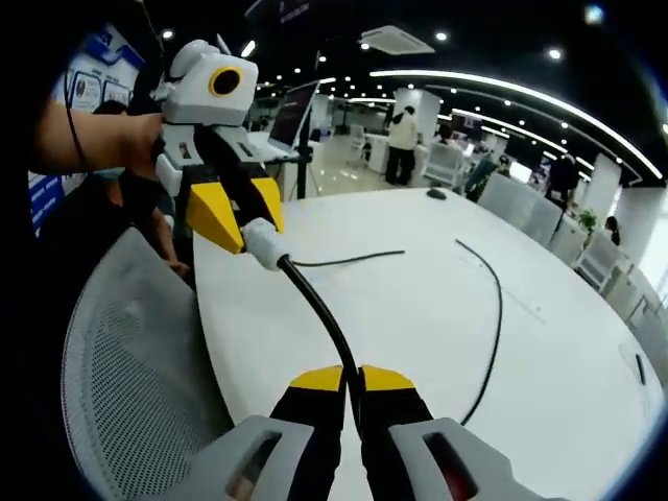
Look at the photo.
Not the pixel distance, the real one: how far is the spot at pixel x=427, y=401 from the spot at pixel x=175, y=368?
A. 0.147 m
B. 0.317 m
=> B
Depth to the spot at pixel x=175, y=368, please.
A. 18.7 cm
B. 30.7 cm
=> A
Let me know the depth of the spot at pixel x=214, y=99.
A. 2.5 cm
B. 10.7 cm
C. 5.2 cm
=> B
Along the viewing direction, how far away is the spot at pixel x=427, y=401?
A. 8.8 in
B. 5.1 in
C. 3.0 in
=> A
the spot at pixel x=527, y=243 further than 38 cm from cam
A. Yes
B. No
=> A
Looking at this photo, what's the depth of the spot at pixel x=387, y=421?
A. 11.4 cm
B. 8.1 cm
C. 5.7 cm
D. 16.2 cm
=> C
